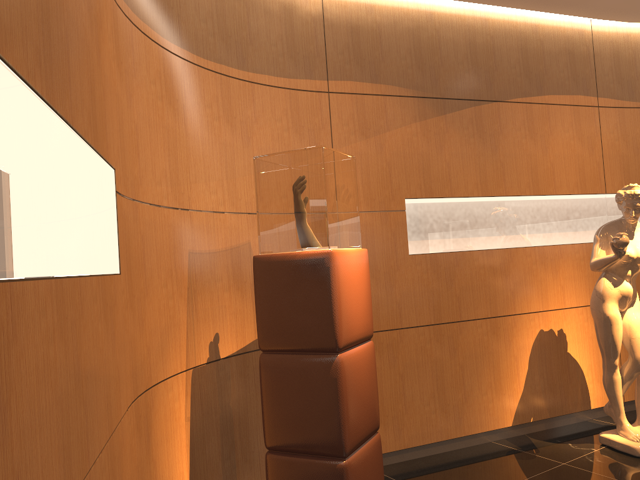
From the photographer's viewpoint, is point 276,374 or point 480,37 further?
point 480,37

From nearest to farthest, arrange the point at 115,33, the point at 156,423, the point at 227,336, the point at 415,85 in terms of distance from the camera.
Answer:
the point at 115,33 < the point at 156,423 < the point at 227,336 < the point at 415,85

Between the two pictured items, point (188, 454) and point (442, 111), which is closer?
point (188, 454)

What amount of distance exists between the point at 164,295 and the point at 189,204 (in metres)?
0.55

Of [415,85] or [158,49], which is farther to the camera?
[415,85]

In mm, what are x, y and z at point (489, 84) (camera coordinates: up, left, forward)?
(1208, -1320, 4311)

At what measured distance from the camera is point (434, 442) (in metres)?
3.95

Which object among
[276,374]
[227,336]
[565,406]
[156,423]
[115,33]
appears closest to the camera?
[115,33]

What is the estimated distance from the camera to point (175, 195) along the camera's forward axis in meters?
2.87

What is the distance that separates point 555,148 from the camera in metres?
4.52

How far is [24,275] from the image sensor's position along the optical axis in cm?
107

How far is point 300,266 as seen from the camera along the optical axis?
8.69 feet

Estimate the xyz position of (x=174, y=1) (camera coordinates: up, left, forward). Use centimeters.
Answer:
(129, 79, 299)

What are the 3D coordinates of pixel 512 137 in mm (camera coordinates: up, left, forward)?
(804, -1512, 4360)

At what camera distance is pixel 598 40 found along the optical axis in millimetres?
4762

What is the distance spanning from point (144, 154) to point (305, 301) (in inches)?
40.3

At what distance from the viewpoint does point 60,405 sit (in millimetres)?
1238

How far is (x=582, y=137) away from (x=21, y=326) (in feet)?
15.2

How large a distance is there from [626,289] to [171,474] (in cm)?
318

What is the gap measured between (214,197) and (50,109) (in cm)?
186

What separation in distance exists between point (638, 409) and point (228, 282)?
3130mm

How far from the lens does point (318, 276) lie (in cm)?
261

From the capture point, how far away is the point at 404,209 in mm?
3965
